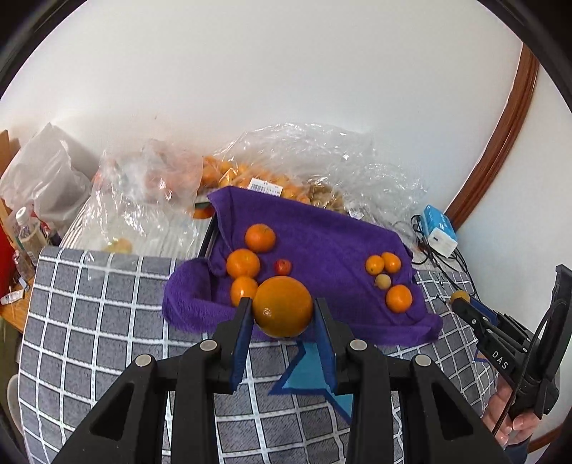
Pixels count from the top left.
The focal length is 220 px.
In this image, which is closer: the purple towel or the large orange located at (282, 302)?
large orange
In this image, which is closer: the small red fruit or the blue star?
blue star
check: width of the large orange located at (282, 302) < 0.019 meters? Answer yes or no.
no
